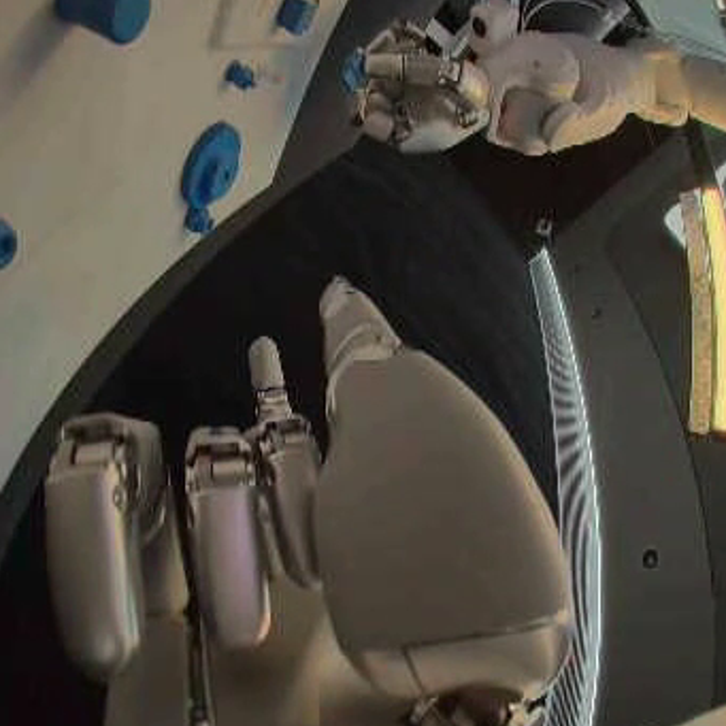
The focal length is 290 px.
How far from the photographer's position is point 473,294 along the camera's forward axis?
151.1 cm

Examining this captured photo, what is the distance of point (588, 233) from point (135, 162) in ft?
9.49

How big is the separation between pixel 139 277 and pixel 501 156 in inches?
111.93

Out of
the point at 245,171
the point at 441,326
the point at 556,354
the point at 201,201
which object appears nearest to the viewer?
the point at 201,201

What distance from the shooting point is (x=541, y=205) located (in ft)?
7.38

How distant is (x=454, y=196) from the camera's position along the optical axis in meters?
1.96

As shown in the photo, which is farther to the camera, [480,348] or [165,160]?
[480,348]

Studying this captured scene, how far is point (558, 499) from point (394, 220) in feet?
4.77

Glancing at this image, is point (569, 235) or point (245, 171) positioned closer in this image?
point (245, 171)

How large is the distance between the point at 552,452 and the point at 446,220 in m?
1.29

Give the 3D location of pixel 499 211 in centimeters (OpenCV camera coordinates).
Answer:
(128.2, -115.8, 241.9)

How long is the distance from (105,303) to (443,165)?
99.88 inches

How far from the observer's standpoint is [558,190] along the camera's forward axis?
2121 millimetres

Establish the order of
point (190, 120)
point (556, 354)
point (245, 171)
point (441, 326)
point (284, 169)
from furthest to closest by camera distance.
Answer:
point (556, 354) > point (441, 326) > point (284, 169) > point (245, 171) > point (190, 120)

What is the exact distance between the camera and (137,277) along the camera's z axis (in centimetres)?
18.9

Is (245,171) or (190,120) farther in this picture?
(245,171)

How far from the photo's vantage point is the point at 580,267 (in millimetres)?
1908

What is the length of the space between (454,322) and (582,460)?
964mm

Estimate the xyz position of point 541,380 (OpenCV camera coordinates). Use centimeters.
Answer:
(116.4, 6.6, 165.9)

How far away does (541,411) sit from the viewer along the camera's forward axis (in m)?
1.51

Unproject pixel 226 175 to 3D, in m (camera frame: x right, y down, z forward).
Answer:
(-0.113, -0.130, 0.209)

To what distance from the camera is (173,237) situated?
21.3cm

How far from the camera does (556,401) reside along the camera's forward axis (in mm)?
1584
